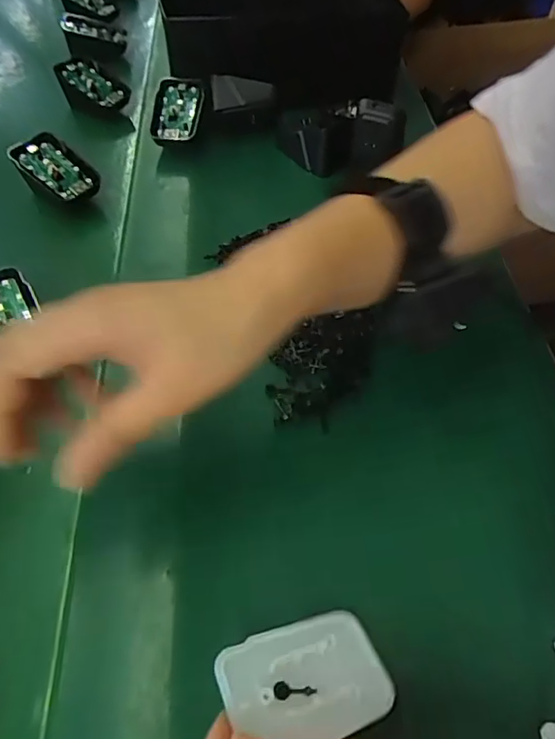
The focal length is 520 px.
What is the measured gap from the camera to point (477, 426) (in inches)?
12.21

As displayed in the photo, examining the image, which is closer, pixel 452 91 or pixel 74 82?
pixel 74 82

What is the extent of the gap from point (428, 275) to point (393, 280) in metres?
0.026

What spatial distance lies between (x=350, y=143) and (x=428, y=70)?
0.564 metres

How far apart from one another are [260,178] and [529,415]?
30.5 cm

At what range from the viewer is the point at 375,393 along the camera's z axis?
0.324 metres

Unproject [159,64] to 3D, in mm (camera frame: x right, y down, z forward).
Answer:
(-133, -347, 575)

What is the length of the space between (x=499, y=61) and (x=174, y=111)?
708 mm

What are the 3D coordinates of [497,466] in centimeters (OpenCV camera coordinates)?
(12.9, 5.7, 30.3)

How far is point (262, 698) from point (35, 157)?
1.356 feet

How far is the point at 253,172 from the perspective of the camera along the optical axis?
466mm

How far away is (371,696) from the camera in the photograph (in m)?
0.215

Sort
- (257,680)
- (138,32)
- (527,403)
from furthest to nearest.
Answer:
(138,32) > (527,403) > (257,680)

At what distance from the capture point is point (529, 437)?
11.89 inches

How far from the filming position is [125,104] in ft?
1.669

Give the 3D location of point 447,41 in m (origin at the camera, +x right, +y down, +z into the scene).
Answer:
(0.282, -0.542, 0.834)

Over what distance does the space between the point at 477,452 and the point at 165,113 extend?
0.386 m

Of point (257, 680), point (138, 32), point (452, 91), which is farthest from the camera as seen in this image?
point (452, 91)

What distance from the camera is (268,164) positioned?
0.467 m

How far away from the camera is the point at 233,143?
471 mm

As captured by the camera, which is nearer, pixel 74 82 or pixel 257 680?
pixel 257 680

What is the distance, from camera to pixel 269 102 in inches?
18.41

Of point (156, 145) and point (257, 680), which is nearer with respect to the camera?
point (257, 680)
